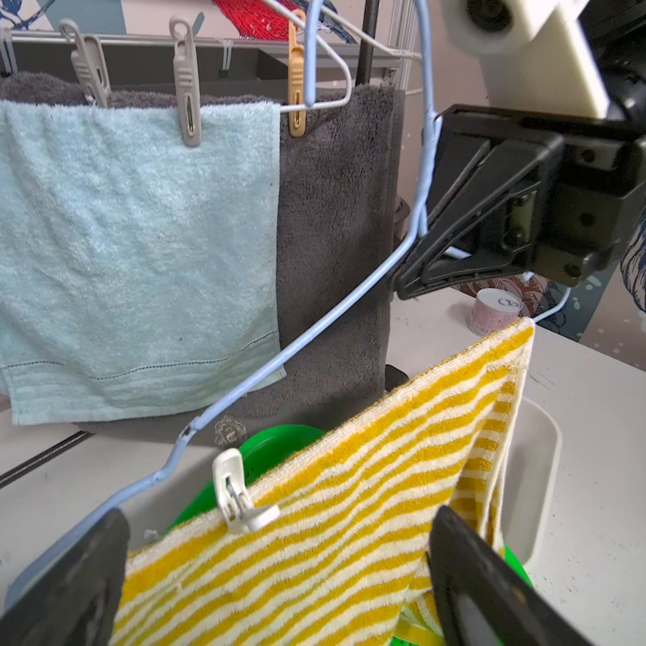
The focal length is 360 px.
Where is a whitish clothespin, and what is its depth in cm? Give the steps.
Location: (245, 519)
Edges: (213, 462), (260, 529)
Size in pixels = √((260 - 213)² + (529 - 462)²) = 82 px
True size ≈ 3.4 cm
Depth = focal length × true size / size in pixels = 360 × 3.4 / 82 = 14.9 cm
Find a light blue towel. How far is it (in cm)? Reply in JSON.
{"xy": [94, 236], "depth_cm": 28.4}
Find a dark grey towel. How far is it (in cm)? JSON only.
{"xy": [338, 164], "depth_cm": 30.8}
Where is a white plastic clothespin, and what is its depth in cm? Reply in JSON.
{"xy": [87, 57], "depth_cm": 25.5}
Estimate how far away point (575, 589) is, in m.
0.359
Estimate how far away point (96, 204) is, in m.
0.274
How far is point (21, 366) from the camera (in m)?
0.374
